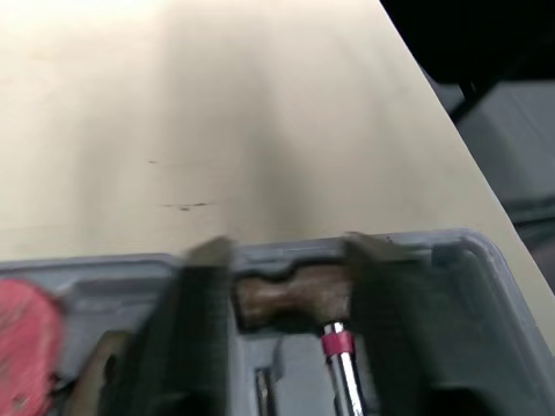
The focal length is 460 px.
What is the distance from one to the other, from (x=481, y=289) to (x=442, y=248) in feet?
0.071

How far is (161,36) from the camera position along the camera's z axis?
319 mm

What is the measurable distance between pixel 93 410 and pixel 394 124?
8.31 inches

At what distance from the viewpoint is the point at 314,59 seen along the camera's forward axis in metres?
0.305

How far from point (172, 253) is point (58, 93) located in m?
0.147

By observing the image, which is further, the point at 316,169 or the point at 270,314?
the point at 316,169

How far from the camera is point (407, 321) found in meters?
0.070

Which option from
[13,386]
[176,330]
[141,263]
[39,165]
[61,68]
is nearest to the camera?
[176,330]

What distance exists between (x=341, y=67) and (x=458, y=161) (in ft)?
0.324

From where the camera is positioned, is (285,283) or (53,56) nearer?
(285,283)

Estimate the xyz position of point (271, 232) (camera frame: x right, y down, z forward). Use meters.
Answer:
(-0.003, 0.012, 0.222)

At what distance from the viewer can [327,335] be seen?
174 millimetres

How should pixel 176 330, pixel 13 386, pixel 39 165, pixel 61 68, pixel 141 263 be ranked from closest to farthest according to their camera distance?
pixel 176 330
pixel 13 386
pixel 141 263
pixel 39 165
pixel 61 68

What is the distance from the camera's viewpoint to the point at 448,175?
248 mm

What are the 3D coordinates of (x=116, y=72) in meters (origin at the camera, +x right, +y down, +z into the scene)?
(-0.105, -0.089, 0.294)

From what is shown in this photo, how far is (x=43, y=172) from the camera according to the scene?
0.795 ft

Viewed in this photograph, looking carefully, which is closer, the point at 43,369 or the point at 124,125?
the point at 43,369

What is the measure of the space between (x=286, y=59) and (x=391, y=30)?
0.082m

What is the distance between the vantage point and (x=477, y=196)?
0.239 metres

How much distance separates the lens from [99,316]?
18.1 centimetres

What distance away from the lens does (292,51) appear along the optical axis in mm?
310

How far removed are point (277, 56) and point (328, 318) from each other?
194 millimetres

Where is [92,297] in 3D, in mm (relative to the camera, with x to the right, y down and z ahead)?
(-76, 37, 185)
